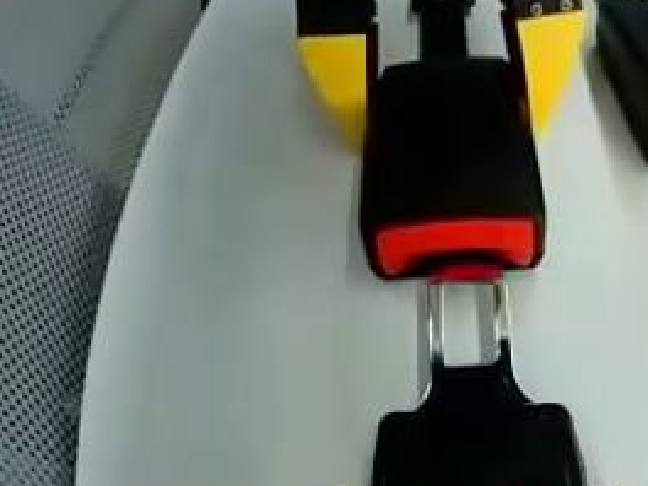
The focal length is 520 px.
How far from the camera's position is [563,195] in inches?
6.38

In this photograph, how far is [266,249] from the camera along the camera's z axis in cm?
18.2

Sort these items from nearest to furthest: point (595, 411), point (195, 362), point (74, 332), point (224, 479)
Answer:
point (595, 411) < point (224, 479) < point (195, 362) < point (74, 332)

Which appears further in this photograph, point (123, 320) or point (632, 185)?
point (123, 320)

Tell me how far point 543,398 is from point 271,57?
189 millimetres

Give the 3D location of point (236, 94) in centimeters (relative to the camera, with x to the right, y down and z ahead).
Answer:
(-4.2, -6.7, 22.9)

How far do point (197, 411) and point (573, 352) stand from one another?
0.118 meters

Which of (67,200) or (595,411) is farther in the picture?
(67,200)

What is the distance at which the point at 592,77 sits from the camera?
0.605 feet

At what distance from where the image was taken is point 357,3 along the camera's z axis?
145mm

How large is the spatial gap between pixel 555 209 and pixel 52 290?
7.74 inches

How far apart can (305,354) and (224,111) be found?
120mm

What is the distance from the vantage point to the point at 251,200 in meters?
0.195

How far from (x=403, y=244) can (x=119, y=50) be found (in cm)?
19.5

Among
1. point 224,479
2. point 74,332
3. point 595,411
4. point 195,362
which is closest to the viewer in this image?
point 595,411

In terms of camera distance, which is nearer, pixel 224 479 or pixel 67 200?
pixel 224 479

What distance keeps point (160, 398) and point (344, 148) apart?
112 millimetres

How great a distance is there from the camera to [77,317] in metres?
0.203

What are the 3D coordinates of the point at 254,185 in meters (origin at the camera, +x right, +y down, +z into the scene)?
(-0.027, -0.022, 0.198)

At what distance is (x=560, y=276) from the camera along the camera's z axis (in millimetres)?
148

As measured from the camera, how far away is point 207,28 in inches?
10.45

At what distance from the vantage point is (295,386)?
0.507 feet

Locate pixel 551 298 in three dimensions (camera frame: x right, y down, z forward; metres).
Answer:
(0.068, 0.016, 0.146)
